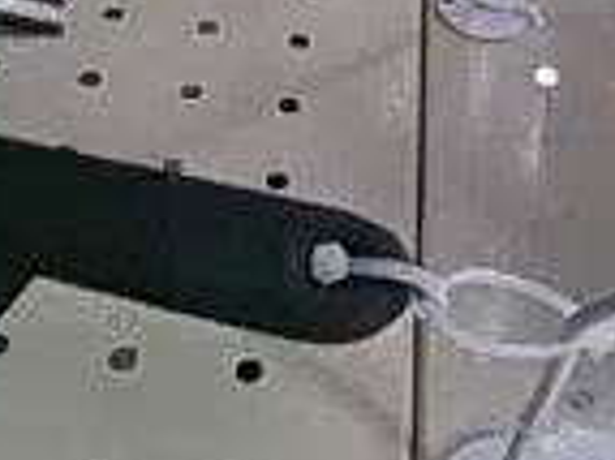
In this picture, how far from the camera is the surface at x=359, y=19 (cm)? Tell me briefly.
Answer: The depth is 30.5 cm.
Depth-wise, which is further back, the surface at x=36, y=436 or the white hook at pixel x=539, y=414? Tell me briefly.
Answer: The surface at x=36, y=436 is farther.
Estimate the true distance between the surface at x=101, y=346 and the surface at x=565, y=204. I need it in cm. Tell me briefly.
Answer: About 13.2 cm.
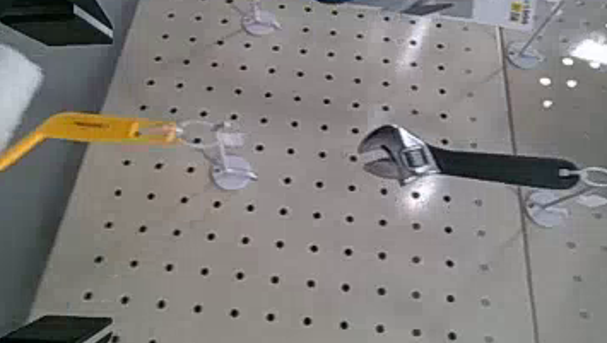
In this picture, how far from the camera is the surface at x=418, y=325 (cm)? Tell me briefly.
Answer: The depth is 29.2 cm.
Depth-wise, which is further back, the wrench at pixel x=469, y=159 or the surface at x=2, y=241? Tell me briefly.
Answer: The surface at x=2, y=241 is farther.
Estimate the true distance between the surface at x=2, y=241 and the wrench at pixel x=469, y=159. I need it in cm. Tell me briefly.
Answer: About 39.5 cm.
